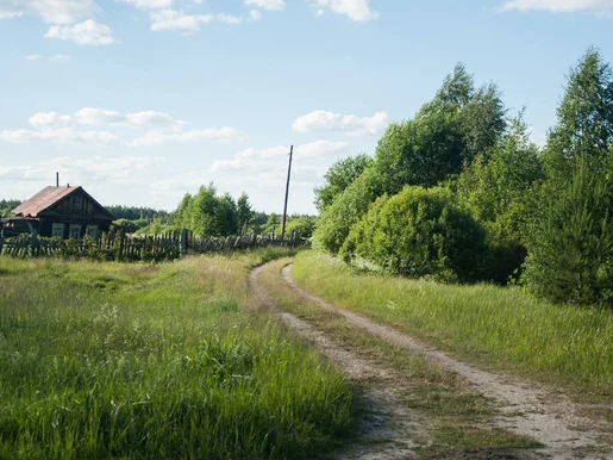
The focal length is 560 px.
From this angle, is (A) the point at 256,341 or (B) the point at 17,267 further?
(B) the point at 17,267

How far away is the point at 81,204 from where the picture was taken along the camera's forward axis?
158 feet

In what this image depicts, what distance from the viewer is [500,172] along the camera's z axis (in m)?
30.8

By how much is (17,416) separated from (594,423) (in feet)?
20.6

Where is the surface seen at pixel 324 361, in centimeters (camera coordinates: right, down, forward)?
(27, 200, 852)

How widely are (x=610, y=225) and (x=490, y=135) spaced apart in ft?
89.7

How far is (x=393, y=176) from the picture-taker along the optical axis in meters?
34.8

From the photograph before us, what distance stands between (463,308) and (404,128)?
82.3 ft

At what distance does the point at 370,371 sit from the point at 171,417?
163 inches

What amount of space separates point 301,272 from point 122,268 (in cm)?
808

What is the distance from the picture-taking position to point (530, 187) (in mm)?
29787

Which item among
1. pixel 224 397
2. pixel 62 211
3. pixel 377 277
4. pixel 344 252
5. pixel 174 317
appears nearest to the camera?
pixel 224 397

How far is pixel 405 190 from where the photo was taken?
76.0 ft

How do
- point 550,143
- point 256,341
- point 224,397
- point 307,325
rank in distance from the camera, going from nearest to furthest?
point 224,397, point 256,341, point 307,325, point 550,143

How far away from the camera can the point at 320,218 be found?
112 feet

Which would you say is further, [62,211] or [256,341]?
[62,211]

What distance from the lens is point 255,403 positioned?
5.91 m

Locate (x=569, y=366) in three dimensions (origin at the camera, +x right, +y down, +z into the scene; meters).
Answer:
(4.19, 2.17, 8.97)

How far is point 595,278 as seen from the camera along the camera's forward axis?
1230cm

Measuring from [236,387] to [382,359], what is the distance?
4.02 meters

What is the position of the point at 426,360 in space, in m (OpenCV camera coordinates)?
(2.07, 2.24, 9.65)

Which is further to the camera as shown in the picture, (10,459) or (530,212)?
(530,212)

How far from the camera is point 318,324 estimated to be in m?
13.1
